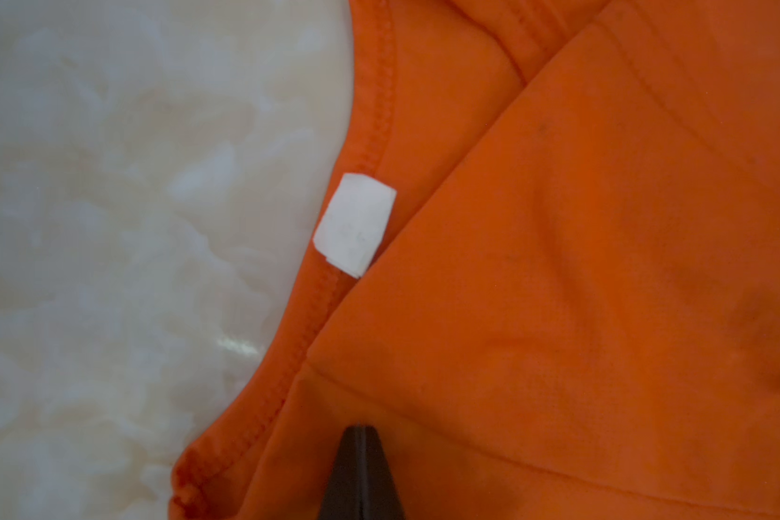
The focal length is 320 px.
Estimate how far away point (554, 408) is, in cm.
9.2
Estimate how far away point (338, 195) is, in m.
0.095
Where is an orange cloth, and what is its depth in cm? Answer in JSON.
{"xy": [568, 343], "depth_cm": 9.2}
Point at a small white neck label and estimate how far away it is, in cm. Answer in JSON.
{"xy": [348, 237], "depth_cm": 9.5}
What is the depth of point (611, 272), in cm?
9.3
